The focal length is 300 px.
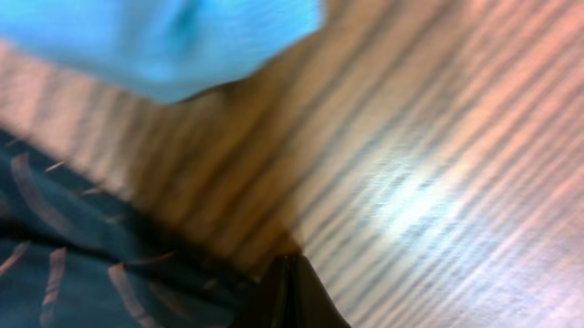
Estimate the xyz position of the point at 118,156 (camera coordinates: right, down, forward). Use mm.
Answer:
(-48, -2, 82)

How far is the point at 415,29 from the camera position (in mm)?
77

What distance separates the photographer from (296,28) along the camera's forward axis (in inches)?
2.59

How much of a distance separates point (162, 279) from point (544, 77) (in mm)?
130

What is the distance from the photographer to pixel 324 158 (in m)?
0.087

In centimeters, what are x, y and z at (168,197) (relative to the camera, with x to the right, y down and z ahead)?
(-3.6, 1.0, 8.7)

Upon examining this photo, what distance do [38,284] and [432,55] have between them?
0.136 meters

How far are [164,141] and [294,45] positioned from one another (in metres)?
0.044

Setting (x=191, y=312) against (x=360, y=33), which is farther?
(x=191, y=312)

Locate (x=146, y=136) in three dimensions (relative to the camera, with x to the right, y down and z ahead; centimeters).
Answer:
(-3.9, -0.7, 8.1)

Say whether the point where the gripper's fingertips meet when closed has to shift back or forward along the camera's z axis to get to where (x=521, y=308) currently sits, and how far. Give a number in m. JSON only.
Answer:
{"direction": "forward", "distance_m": 0.018}

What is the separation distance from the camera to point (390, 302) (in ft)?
0.351

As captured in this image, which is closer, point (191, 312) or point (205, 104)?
point (205, 104)

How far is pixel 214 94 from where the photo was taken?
79 mm

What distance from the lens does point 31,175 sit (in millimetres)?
82

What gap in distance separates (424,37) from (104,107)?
87 millimetres

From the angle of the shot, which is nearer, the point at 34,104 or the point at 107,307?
the point at 34,104

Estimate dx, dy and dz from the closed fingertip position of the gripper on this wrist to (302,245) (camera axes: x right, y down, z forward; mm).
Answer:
(4, -8, 2)

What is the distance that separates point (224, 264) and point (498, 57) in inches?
4.00

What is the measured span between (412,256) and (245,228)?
58mm

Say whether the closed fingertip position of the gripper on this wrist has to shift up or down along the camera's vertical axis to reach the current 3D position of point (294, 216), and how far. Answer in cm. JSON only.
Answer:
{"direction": "up", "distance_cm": 1.8}

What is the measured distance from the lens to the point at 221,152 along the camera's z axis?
84mm

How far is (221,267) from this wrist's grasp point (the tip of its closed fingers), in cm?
2.2

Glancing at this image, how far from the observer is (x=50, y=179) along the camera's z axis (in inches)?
3.27

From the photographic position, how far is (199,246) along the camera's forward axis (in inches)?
3.69
